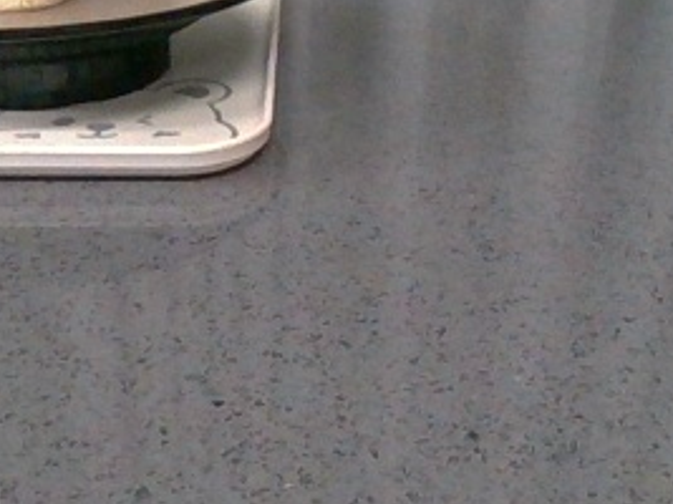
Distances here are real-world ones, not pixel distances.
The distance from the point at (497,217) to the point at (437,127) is 86 mm.
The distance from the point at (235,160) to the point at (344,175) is 42 mm.
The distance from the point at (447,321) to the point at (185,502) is 105 mm.
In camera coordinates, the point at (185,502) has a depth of 229 mm.
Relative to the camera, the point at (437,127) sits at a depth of 435 mm.
